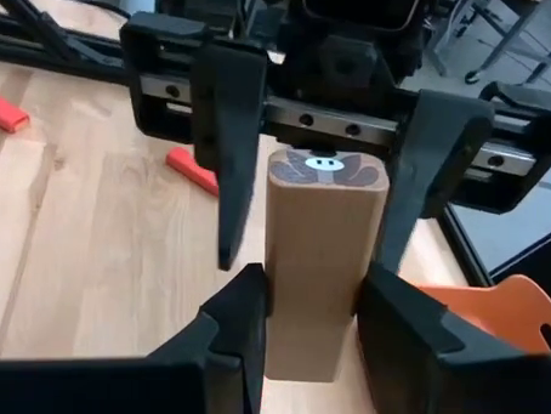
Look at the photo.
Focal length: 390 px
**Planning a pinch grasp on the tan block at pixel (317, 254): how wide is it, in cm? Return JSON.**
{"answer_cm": 2.5}

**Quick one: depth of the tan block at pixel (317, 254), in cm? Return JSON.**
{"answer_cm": 9.2}

